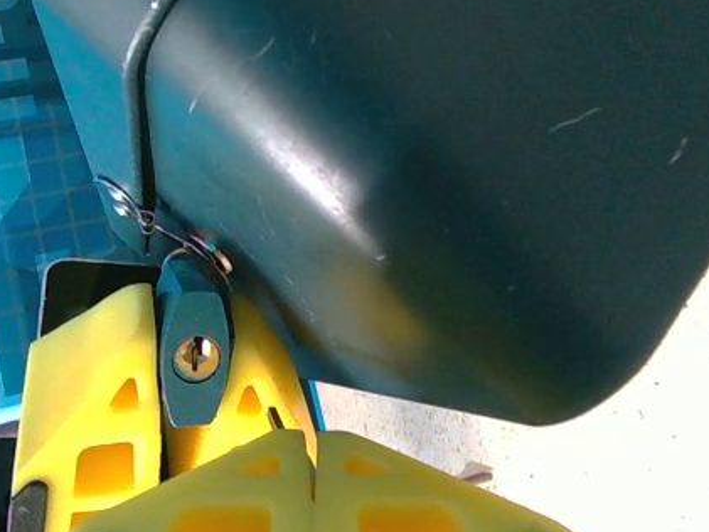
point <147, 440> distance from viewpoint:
11.6 cm
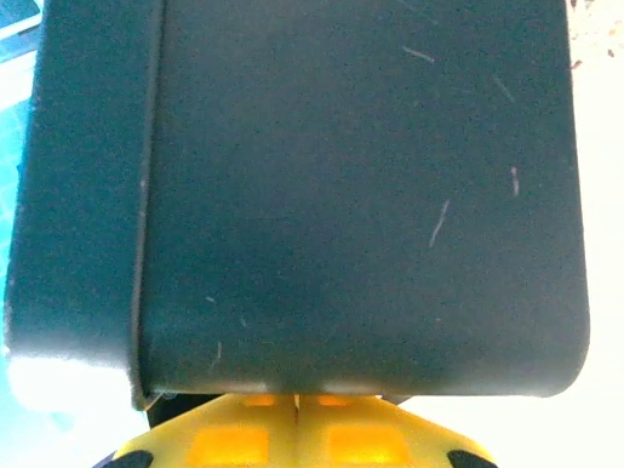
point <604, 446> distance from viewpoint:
18.4 cm
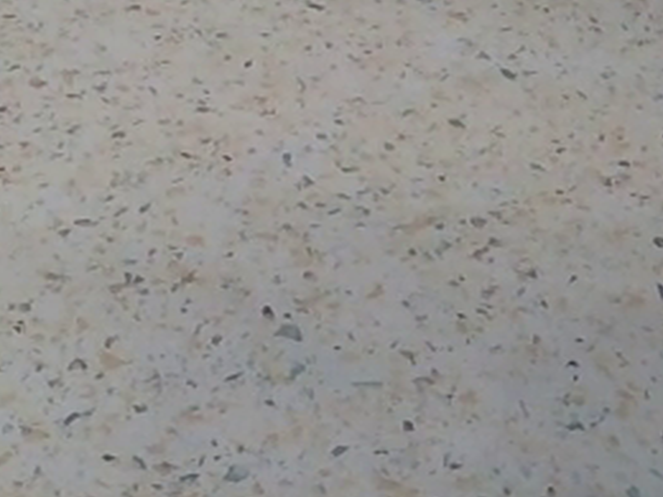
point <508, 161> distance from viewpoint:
24.9 cm
